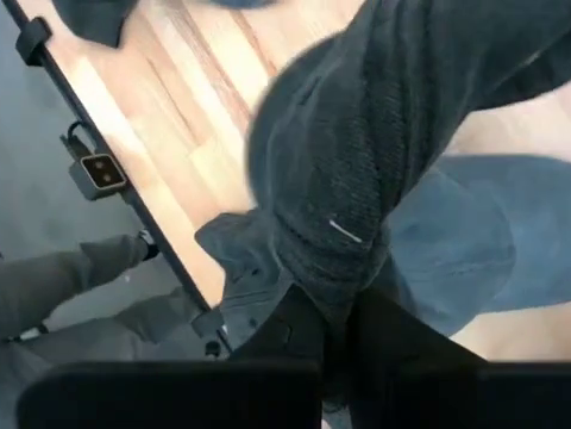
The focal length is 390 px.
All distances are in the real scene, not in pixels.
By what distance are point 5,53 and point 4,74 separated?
8.8cm

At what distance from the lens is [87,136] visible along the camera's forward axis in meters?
0.487

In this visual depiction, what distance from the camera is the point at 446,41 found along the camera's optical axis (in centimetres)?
7.5

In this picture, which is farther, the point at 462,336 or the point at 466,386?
the point at 462,336

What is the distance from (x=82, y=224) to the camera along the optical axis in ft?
5.545

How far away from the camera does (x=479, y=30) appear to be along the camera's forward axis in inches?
2.95

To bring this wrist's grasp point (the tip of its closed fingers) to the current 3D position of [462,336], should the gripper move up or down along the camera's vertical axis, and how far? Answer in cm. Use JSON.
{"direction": "down", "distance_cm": 10.5}

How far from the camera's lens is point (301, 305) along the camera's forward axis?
7.9cm

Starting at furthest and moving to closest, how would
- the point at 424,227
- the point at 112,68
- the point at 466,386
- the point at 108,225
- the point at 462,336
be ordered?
1. the point at 108,225
2. the point at 112,68
3. the point at 462,336
4. the point at 424,227
5. the point at 466,386

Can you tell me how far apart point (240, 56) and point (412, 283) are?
0.912 feet

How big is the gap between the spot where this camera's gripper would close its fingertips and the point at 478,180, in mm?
257

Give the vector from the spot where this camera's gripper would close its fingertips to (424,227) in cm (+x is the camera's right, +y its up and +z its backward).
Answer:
(9.3, 1.0, -18.1)

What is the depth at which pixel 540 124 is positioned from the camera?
1.058 feet

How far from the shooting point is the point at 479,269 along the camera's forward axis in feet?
0.963

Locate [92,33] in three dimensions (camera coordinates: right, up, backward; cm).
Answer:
(-21.5, 20.1, -42.9)

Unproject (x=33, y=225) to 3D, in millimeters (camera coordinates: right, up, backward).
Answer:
(-1186, -54, -1812)

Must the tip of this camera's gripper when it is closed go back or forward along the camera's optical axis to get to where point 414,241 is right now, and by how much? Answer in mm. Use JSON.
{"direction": "forward", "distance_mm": 181}

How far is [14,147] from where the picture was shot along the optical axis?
1727mm

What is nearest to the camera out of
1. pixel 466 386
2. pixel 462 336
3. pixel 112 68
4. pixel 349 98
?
pixel 466 386

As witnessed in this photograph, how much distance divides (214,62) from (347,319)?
38.6cm

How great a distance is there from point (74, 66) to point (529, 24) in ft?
1.714

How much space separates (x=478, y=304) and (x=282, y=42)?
0.296 metres

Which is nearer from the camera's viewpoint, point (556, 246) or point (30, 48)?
point (556, 246)

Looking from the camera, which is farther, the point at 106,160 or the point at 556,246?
the point at 106,160

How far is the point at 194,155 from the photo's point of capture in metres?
0.446

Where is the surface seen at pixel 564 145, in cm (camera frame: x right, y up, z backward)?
(23.4, 5.7, -32.0)

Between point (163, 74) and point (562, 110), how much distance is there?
1.281 feet
